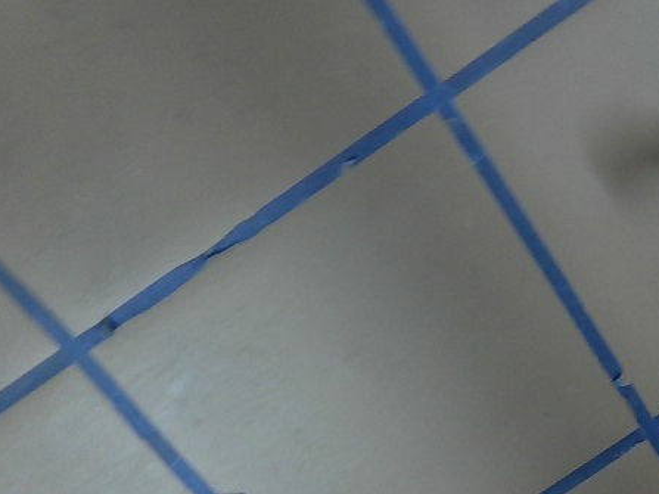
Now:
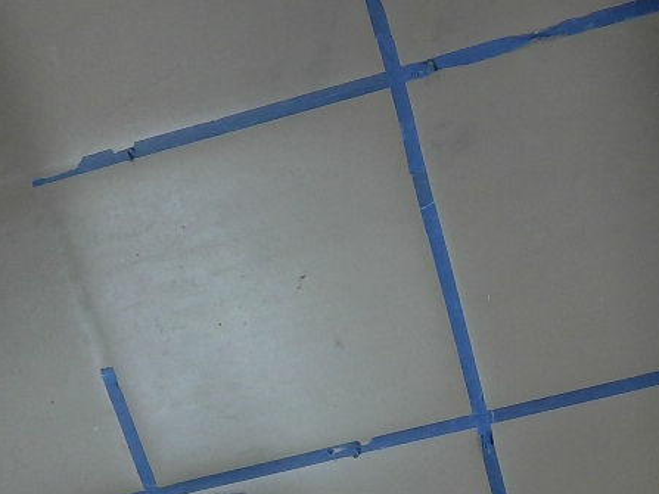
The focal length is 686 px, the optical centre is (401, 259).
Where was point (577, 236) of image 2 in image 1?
[348, 432]
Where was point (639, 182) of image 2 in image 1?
[389, 355]
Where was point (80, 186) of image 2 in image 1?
out of view
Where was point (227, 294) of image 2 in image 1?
out of view
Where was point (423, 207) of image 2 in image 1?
[170, 465]
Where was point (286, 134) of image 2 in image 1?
out of view
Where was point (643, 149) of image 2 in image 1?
[379, 323]
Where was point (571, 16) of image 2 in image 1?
[239, 220]
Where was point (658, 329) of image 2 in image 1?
[474, 486]
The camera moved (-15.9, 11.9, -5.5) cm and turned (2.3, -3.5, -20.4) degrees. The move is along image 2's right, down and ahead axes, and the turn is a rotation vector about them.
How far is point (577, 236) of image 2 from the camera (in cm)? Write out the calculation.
Match in image 1: (348, 432)
Lens distortion: small
Without the rotation = (348, 432) rotated by (-2.3, 3.5, 20.4) degrees = (327, 438)
Parallax in x = 327 - 577 = -250 px
Pixels from centre = 327 - 401 = -74 px
Depth = (focal length × move right - pixels from centre × move ahead) / parallax = (686 × (-15.9) - (-74) × (-5.5)) / (-250) = (-10907.4 - 407) / (-250) = -11314.4 / (-250) = 45.3 cm
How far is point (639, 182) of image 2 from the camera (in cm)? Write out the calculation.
Match in image 1: (389, 355)
Lens distortion: small
Without the rotation = (389, 355) rotated by (-2.3, 3.5, 20.4) degrees = (392, 380)
Parallax in x = 392 - 639 = -247 px
Pixels from centre = 392 - 401 = -9 px
Depth = (focal length × move right - pixels from centre × move ahead) / parallax = (686 × (-15.9) - (-9) × (-5.5)) / (-247) = (-10907.4 - 49.5) / (-247) = -10956.9 / (-247) = 44.4 cm
